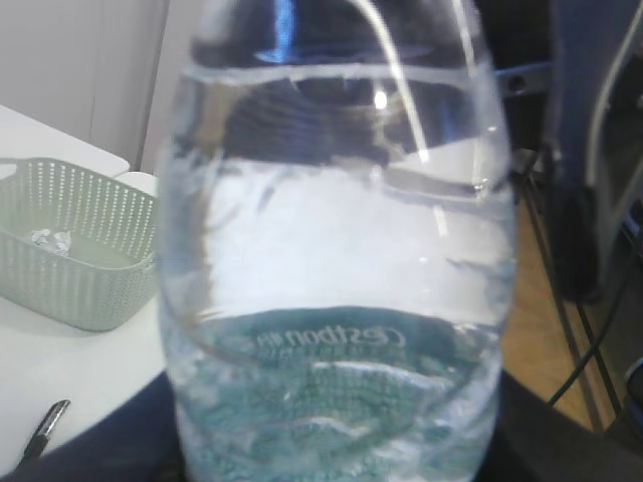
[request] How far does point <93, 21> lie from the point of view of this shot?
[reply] Roughly 1.408 m
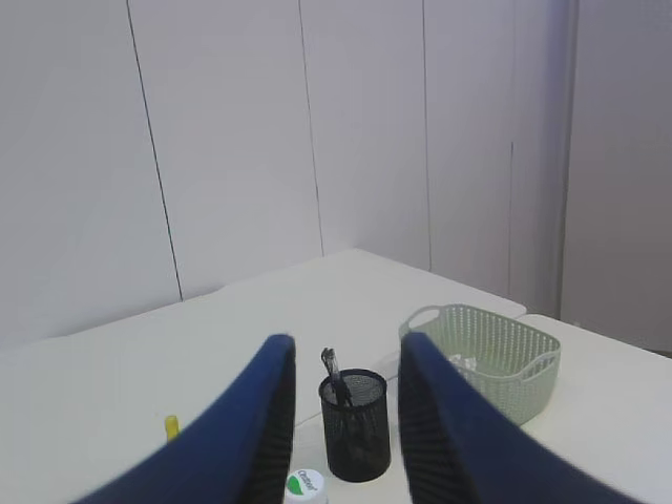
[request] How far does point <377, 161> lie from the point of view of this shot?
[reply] Roughly 1.487 m
